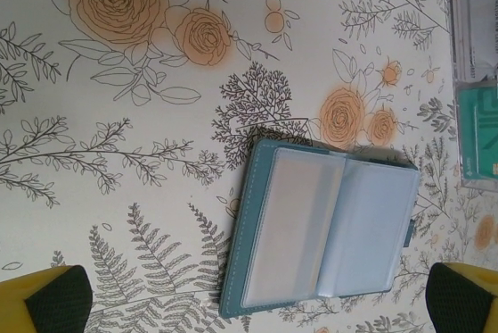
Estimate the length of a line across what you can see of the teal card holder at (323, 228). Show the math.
Real size ≈ 9.8 cm
Edge pixels: (309, 298), (338, 152)
Size in pixels = sqrt((338 - 309)^2 + (298 - 152)^2) = 149 px
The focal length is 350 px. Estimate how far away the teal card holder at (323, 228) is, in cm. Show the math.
Depth = focal length * real size / size in pixels = 350 * 9.8 / 149 = 23.0 cm
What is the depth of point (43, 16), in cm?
13.3
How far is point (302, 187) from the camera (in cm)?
20.6
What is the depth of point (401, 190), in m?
0.249
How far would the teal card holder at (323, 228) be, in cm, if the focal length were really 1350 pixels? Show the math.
Depth = focal length * real size / size in pixels = 1350 * 9.8 / 149 = 88.8 cm
